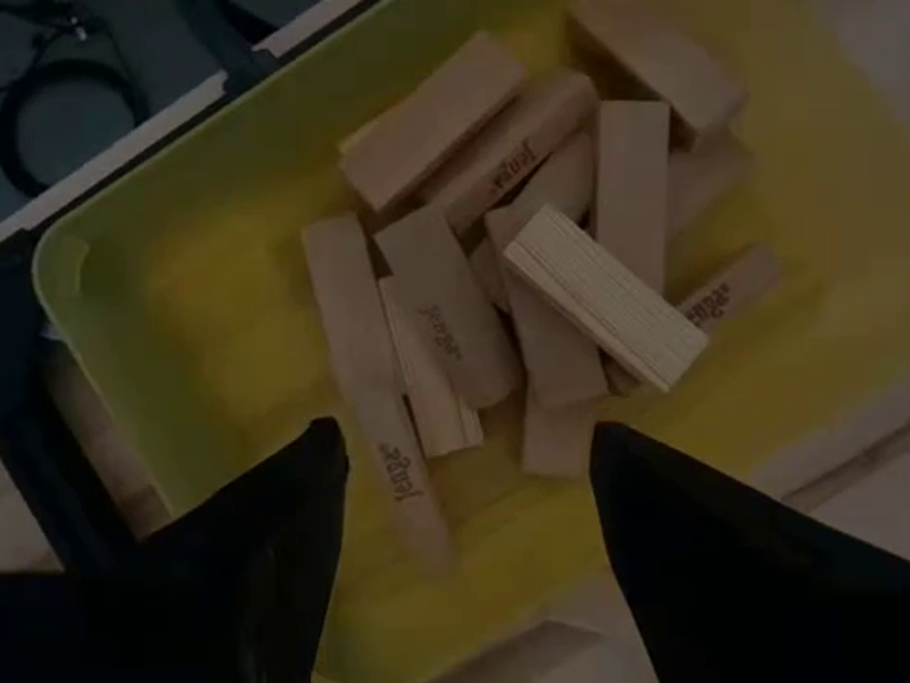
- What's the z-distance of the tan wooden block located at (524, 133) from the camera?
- ~22.5 centimeters
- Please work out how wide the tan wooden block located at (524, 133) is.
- ~2.5 centimeters
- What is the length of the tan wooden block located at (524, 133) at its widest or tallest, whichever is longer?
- ~7.1 centimeters
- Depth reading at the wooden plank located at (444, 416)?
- ~23.4 centimeters
